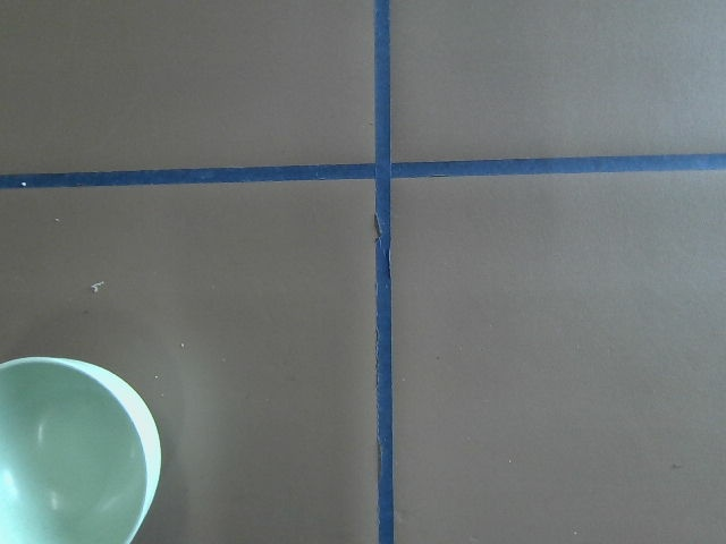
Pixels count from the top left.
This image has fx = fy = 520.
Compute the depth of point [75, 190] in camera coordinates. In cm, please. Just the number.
36.5
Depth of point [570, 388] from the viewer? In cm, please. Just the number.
34.2
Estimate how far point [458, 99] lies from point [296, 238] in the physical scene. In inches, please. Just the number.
5.6
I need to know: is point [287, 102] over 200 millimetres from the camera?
yes
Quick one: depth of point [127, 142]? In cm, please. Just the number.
36.2
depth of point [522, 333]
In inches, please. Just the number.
13.6
